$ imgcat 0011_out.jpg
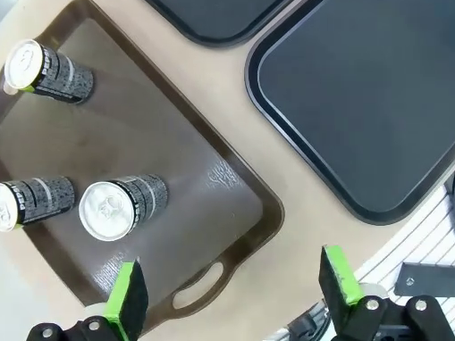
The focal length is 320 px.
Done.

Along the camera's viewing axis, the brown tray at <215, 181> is 37 centimeters out.
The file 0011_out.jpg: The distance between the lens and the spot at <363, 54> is 34 centimeters.
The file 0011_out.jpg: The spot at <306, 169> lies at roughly 36 centimeters from the camera.
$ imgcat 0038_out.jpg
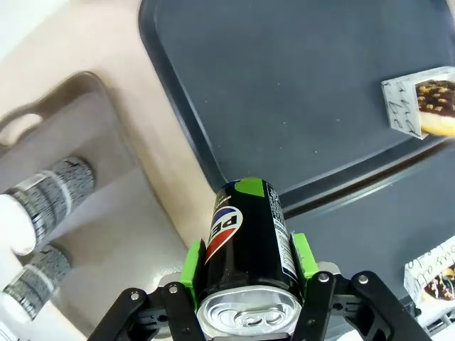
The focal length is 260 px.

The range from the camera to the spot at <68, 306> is 34 centimeters.
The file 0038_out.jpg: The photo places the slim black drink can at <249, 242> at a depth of 12 centimeters.
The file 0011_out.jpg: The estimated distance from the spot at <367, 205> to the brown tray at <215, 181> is 18 centimeters.
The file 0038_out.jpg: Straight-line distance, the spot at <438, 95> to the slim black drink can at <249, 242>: 19 centimeters.
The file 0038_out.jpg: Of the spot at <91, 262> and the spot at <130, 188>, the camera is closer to the spot at <130, 188>.
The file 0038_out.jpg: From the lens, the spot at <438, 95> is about 15 centimeters away.
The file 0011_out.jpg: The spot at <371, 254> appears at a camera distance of 36 centimeters.
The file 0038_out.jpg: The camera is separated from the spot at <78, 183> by 22 centimeters.
